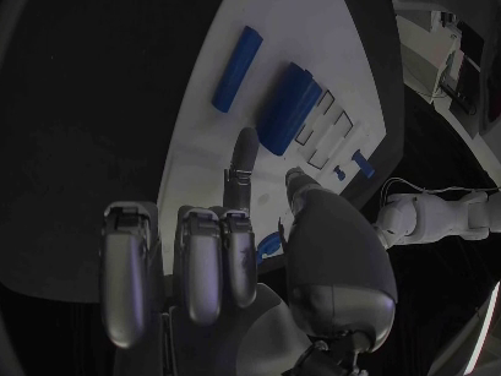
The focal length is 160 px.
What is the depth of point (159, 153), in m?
0.13
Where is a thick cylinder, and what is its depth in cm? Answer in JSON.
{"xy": [287, 105], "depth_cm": 11.8}
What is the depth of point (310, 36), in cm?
11.2
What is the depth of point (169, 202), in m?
0.15
